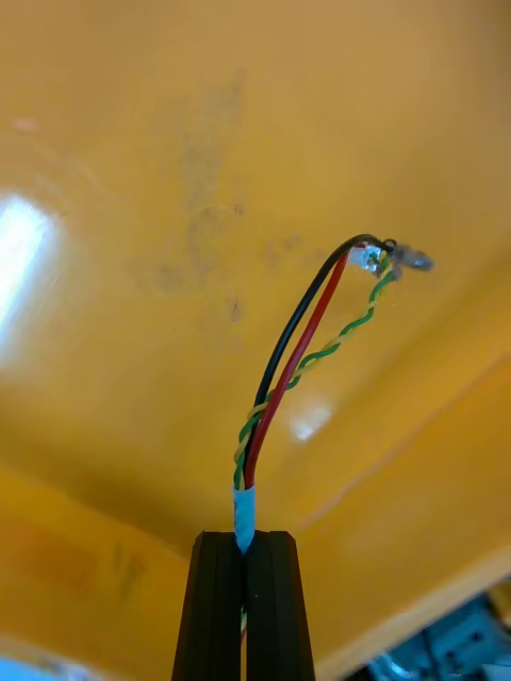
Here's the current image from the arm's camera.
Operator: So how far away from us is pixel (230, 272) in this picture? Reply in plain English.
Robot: Seen from the camera, pixel (230, 272) lies at a depth of 16.8 centimeters.
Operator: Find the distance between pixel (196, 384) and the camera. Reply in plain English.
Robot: Measured from the camera, pixel (196, 384) is 19.1 centimeters away.
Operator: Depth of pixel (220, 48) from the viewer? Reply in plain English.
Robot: Seen from the camera, pixel (220, 48) lies at a depth of 13.5 centimeters.
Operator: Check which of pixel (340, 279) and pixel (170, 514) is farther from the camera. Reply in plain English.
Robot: Checking pixel (340, 279) against pixel (170, 514), the farther from the camera turns out to be pixel (170, 514).
